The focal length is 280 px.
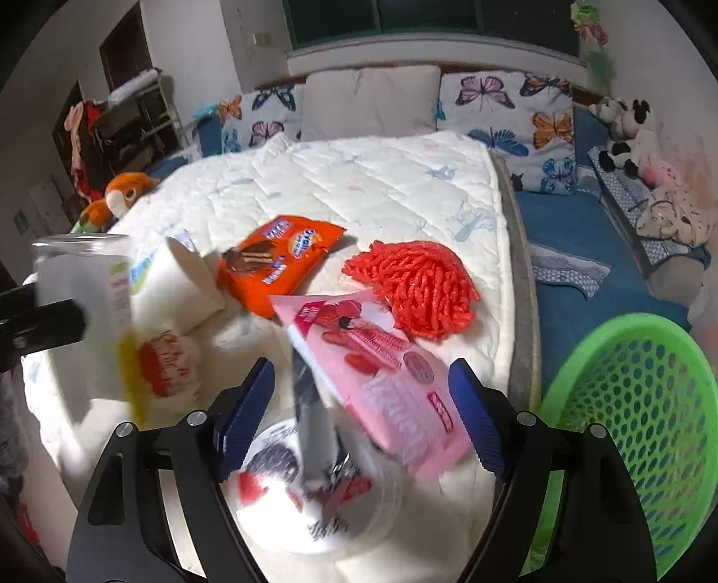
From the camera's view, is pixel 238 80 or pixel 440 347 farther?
pixel 238 80

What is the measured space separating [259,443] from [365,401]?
0.219 ft

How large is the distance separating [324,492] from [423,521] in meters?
0.053

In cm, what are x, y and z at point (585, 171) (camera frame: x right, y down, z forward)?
(93.2, -48.9, 78.6)

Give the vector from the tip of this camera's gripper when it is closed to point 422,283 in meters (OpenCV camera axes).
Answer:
(0.032, -0.040, 0.019)

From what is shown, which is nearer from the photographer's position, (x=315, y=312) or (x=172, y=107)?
(x=315, y=312)

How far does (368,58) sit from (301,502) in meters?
2.026

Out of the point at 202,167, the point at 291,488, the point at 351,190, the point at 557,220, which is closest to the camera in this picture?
the point at 291,488

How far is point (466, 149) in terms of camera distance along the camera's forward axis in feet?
1.240

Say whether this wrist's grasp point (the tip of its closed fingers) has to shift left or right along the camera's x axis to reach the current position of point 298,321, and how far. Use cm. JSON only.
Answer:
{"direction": "left", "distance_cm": 3.3}

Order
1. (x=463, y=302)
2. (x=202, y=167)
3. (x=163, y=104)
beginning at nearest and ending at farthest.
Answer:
1. (x=463, y=302)
2. (x=202, y=167)
3. (x=163, y=104)

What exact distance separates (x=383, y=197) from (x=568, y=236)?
70.7cm

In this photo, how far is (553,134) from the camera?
70.8 centimetres

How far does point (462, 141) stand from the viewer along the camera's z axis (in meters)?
0.400

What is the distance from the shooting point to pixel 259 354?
183 millimetres

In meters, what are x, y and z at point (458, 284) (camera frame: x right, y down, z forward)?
(0.055, -0.003, 0.149)

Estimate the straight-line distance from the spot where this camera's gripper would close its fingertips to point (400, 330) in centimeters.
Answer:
3.9

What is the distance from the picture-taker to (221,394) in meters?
0.081

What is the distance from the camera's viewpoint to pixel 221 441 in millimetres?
63

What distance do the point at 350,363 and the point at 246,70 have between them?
72.03 inches

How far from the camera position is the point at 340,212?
0.292 m

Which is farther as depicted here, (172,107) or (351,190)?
(172,107)

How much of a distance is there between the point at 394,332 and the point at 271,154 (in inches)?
18.10

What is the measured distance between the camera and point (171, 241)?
176mm

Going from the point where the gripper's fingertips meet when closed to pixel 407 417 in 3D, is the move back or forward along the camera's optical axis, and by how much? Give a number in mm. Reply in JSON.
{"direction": "back", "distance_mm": 21}

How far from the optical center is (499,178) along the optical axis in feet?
1.036

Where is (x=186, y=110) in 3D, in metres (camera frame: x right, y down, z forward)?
(-1.199, -1.231, 1.324)
